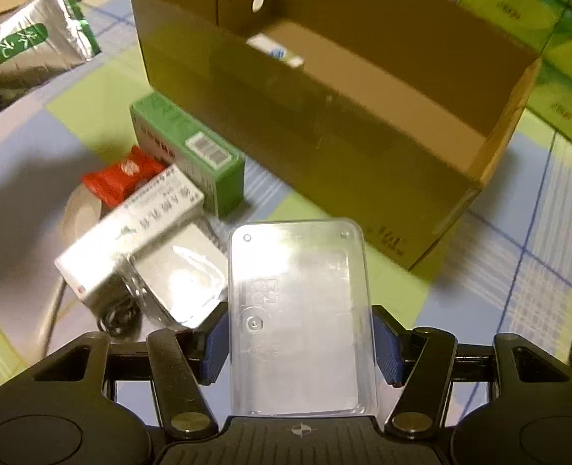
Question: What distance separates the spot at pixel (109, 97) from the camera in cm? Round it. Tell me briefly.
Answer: Estimated at 37 cm.

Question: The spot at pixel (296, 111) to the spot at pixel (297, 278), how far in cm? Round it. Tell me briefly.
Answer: That's roughly 16 cm.

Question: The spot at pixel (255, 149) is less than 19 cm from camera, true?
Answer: no

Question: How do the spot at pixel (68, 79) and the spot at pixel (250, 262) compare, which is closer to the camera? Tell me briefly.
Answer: Closer: the spot at pixel (250, 262)

